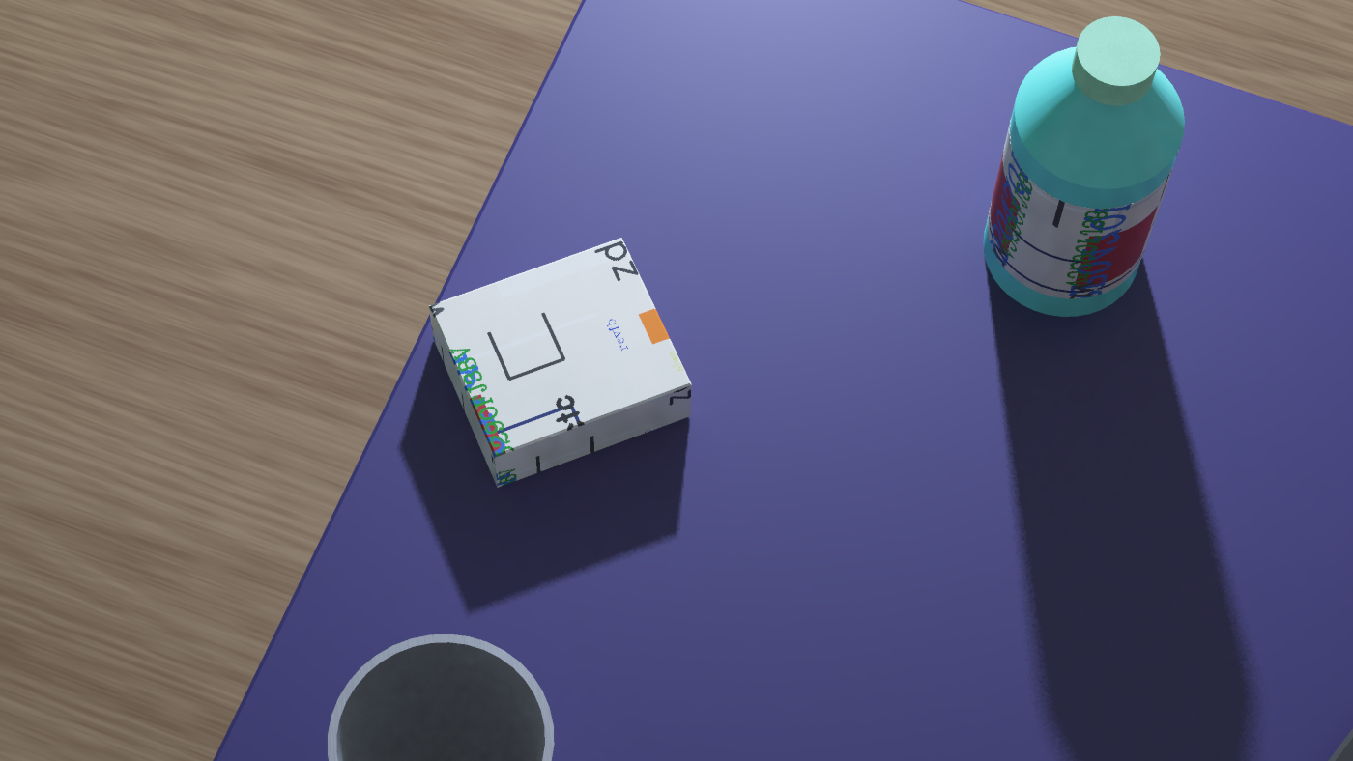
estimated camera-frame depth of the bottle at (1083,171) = 99.4 cm
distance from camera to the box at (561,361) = 103.8 cm
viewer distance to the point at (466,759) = 98.3 cm
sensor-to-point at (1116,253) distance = 104.4 cm
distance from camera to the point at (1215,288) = 109.1 cm
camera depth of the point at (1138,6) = 190.2 cm
